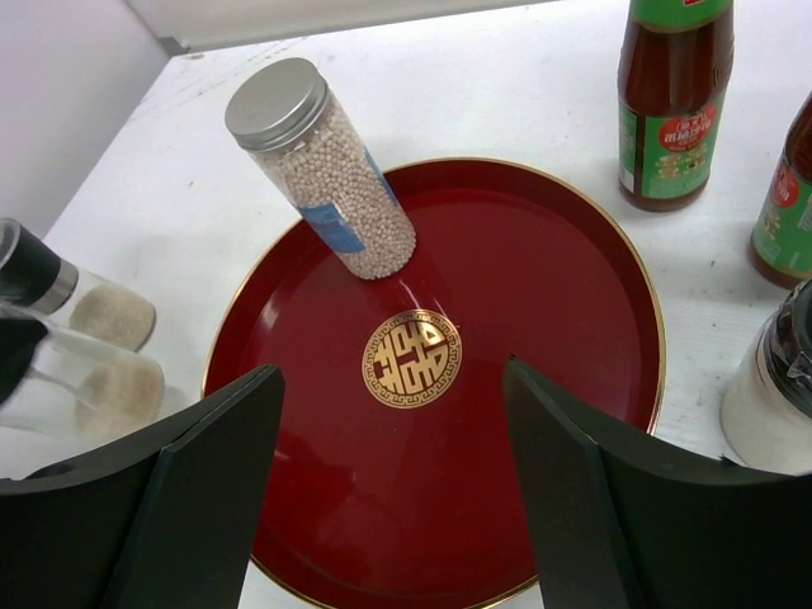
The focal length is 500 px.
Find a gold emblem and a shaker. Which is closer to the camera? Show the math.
Gold emblem: pixel (412, 354), depth ≈ 33.1 cm
Shaker: pixel (286, 117), depth ≈ 24.8 cm
Compare the depths: 24.8 < 33.1
Answer: shaker
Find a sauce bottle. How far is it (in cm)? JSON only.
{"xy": [678, 43], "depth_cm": 22.3}
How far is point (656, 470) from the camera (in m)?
0.067
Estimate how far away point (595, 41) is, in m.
0.412
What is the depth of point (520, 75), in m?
0.424
